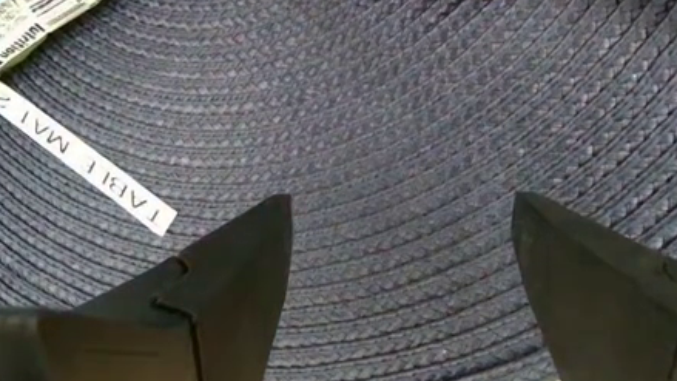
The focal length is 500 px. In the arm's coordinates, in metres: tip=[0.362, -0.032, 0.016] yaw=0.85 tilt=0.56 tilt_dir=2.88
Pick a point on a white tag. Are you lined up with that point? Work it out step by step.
White tag: pixel (63, 144)
Going straight down, the gripper lands at: (421, 217)
Offset right in the image: about -0.115 m
Offset up in the image: about 0.023 m
Image right, in the arm's axes = (cos(yaw), sin(yaw)) = (cos(0.85), sin(0.85)) = (0.660, 0.751)
Image up, in the arm's axes = (-sin(yaw), cos(yaw)) = (-0.751, 0.660)
Move = offset right * image right + offset up * image up = -0.115 * (0.660, 0.751) + 0.023 * (-0.751, 0.660) = (-0.093, -0.071) m
Target = tip + move = (0.362, -0.032) + (-0.093, -0.071) = (0.269, -0.103) m
Distance to move = sqrt((-0.093)^2 + (-0.071)^2) = 0.117 m
Lined up (within 0.02 m)? 0.117 >= 0.02, so no
